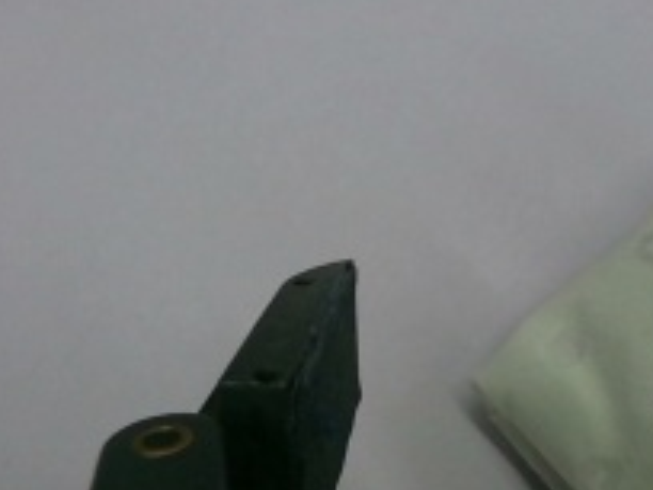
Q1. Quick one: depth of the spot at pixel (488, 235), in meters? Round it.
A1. Approx. 0.17m

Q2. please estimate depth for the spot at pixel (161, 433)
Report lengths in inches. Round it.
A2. Approx. 3in

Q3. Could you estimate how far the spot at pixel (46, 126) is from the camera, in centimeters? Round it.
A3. Approx. 20cm

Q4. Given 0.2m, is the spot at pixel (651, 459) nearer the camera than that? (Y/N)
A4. Y

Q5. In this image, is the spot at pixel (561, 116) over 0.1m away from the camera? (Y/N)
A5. Y

